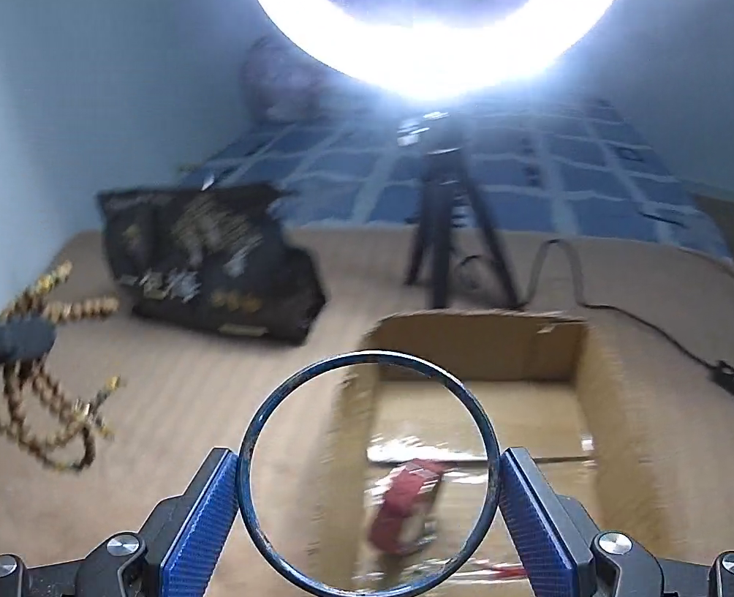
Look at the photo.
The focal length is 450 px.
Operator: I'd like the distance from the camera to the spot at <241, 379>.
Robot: 0.379 m
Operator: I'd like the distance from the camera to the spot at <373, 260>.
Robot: 0.505 m
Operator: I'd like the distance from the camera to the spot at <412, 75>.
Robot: 0.283 m
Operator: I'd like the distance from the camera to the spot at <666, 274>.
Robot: 0.438 m
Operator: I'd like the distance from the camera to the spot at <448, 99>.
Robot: 0.295 m
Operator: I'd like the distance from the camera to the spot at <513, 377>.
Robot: 0.338 m
